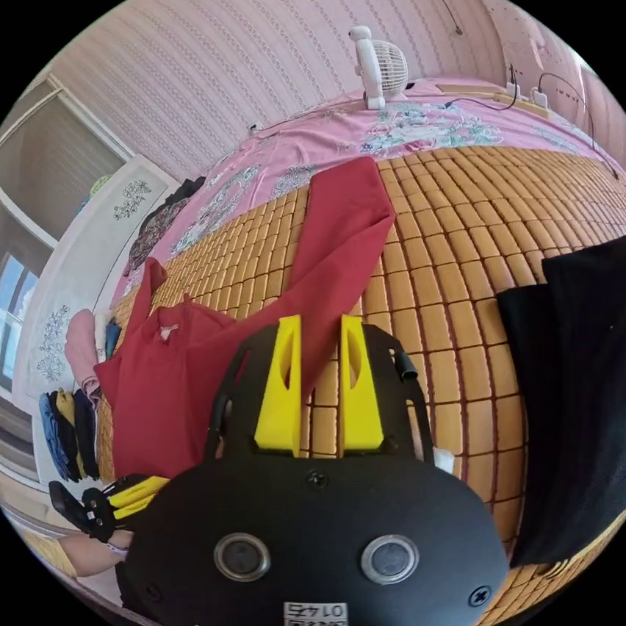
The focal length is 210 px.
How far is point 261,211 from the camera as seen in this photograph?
357 millimetres

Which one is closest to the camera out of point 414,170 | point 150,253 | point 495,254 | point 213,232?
point 495,254

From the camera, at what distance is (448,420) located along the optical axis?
0.364 ft

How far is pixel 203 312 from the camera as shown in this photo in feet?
0.881

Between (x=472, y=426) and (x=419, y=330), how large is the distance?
83 mm

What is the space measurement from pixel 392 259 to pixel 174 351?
1.081ft

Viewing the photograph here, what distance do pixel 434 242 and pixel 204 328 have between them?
291 millimetres

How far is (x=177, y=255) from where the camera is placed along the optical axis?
52.1 centimetres

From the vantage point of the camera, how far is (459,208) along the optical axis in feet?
0.572

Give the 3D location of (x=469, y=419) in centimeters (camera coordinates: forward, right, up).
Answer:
(10.4, 10.6, -7.2)

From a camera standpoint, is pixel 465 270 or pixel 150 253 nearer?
pixel 465 270

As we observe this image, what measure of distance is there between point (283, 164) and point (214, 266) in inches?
12.82

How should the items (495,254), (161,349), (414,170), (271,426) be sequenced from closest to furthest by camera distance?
(271,426) < (495,254) < (414,170) < (161,349)

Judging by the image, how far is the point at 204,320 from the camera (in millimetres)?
260

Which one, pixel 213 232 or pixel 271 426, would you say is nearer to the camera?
pixel 271 426

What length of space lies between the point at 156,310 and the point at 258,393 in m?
0.407

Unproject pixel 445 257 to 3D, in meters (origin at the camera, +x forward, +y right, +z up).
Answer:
(0.162, 0.121, 0.052)

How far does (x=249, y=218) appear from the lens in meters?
0.369

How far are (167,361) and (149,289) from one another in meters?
0.278

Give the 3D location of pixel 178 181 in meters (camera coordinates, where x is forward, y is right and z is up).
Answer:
(1.284, -1.103, 1.082)

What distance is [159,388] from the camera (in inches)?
10.42

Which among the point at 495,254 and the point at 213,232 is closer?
the point at 495,254

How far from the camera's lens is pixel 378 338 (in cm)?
9.5
